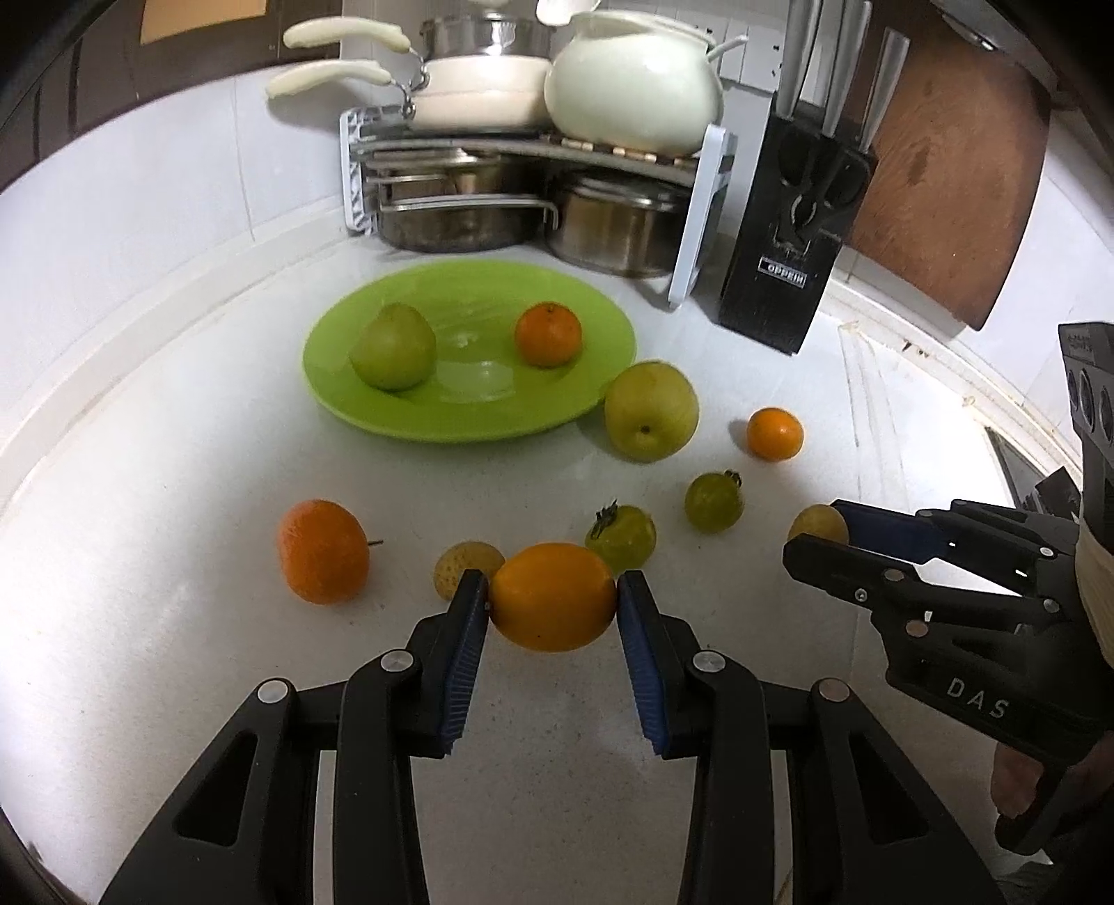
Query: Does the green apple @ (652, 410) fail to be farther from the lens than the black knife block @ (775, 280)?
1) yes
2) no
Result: 1
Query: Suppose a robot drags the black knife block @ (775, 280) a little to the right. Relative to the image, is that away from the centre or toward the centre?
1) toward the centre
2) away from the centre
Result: 2
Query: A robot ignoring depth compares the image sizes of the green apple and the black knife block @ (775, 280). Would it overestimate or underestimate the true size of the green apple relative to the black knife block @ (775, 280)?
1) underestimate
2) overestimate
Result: 2
